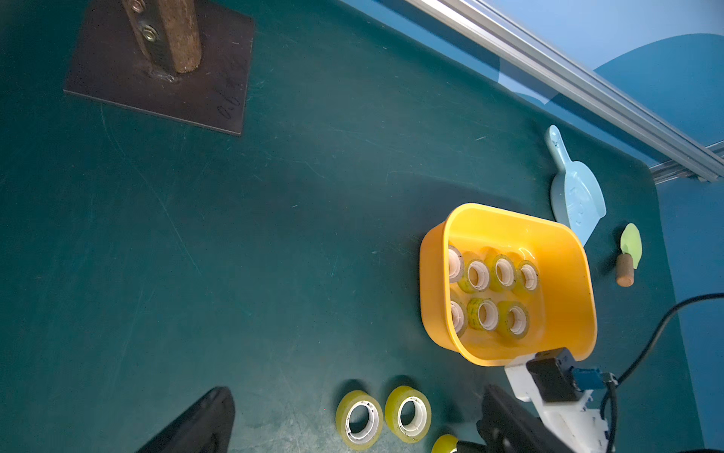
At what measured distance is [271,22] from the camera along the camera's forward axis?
30.7 centimetres

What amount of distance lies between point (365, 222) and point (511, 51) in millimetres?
335

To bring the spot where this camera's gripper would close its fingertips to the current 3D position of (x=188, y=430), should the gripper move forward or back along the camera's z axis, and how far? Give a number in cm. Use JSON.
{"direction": "back", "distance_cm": 2.5}

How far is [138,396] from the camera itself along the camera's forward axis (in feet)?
0.661

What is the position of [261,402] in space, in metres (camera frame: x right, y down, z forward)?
(-0.088, 0.139, 0.231)

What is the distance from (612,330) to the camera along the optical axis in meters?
0.440

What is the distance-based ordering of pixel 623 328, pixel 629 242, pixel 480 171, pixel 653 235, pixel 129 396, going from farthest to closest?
pixel 653 235, pixel 629 242, pixel 623 328, pixel 480 171, pixel 129 396

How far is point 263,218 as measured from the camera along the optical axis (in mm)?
261

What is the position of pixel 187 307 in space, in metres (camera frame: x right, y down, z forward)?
(-0.151, 0.056, 0.224)

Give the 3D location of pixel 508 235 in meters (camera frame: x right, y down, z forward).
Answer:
(0.213, -0.005, 0.359)

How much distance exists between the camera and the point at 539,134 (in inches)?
18.29

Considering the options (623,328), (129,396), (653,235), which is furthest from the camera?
(653,235)

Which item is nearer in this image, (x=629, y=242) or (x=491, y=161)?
(x=491, y=161)

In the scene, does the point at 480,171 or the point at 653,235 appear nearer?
the point at 480,171

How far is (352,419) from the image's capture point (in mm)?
256

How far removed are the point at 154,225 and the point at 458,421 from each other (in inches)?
14.84

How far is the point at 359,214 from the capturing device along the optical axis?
30.1cm

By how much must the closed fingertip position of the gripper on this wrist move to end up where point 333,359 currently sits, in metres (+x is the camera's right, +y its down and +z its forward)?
(-0.025, 0.065, 0.166)

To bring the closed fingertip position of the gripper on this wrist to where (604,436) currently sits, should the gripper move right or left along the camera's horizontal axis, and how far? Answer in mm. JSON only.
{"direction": "right", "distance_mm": 189}

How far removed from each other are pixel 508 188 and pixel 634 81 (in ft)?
1.015

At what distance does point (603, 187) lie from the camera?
0.512 metres

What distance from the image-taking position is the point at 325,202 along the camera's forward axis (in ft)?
0.949

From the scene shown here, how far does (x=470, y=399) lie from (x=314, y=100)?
0.392 m

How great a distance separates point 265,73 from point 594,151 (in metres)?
0.640

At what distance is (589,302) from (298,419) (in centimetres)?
38.1

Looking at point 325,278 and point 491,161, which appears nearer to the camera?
point 325,278

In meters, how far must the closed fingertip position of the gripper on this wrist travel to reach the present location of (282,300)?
0.176
